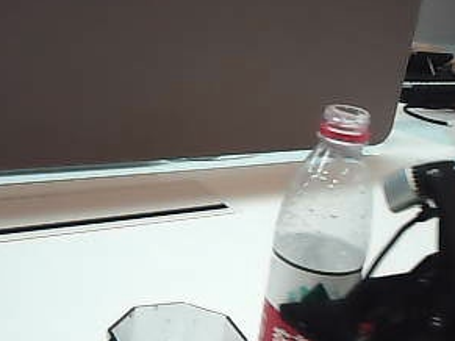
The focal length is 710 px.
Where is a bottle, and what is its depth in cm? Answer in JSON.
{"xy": [324, 222], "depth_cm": 45.8}
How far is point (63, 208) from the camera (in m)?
0.838
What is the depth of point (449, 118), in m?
1.625
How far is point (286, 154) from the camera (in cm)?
113.5
